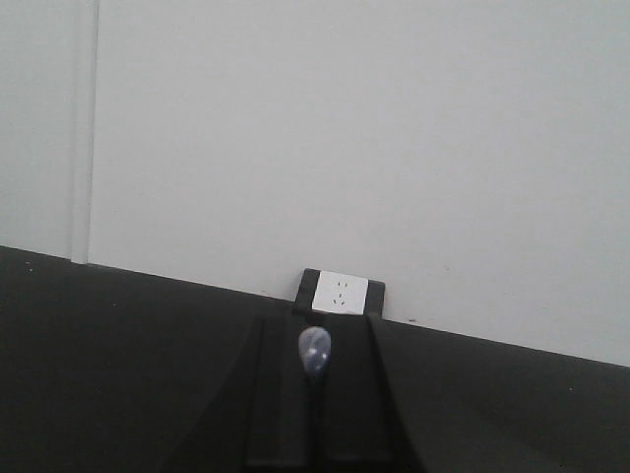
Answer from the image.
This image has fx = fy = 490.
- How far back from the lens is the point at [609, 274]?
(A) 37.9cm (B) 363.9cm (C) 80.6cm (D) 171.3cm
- C
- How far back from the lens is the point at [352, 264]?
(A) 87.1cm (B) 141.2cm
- A
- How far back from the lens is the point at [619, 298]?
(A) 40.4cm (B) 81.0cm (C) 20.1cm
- B
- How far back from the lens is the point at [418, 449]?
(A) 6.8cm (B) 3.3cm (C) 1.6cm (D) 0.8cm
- A
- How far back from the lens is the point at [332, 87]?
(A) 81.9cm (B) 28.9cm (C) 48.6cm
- A
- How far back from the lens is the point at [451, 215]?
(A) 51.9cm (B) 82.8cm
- B
